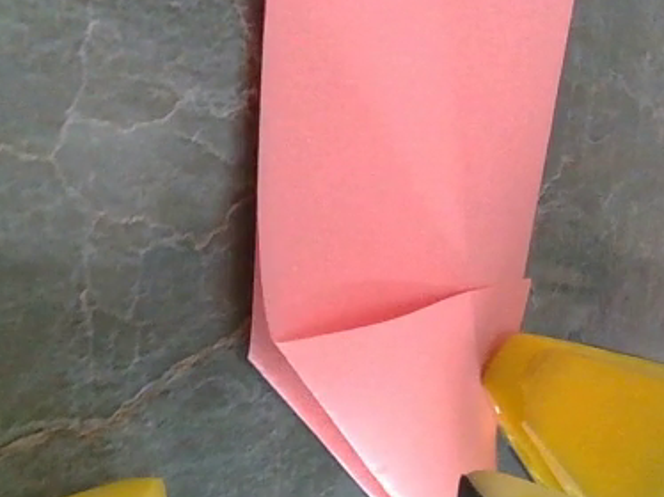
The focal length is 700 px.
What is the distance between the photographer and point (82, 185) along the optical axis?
81mm

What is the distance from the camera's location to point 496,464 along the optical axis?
0.607 feet

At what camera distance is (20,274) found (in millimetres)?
77

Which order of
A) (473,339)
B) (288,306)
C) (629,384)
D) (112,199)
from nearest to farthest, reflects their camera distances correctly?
1. (112,199)
2. (288,306)
3. (629,384)
4. (473,339)

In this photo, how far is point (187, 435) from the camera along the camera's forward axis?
0.337 ft

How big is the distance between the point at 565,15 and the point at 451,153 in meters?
0.057

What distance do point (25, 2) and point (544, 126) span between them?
0.133 meters

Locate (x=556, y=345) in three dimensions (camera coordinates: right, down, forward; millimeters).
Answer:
(52, 23, 164)

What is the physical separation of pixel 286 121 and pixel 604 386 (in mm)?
85

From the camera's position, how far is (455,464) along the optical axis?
168mm

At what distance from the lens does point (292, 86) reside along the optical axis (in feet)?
0.342

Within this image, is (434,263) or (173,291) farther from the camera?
(434,263)

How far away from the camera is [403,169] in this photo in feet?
0.428

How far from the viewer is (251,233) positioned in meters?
0.104

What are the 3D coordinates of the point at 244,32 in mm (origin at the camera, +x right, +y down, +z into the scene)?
(-12, -30, 95)

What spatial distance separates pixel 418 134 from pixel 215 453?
2.65 inches

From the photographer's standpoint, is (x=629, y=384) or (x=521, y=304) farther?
(x=521, y=304)

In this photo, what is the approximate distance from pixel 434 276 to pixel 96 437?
0.079 meters

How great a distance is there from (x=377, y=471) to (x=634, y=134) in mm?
151

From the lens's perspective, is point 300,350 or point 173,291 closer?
point 173,291

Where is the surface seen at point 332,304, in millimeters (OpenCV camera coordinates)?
(0, 10, 122)

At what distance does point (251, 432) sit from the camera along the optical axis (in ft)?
0.373

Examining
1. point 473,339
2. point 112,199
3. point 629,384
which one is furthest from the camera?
point 473,339
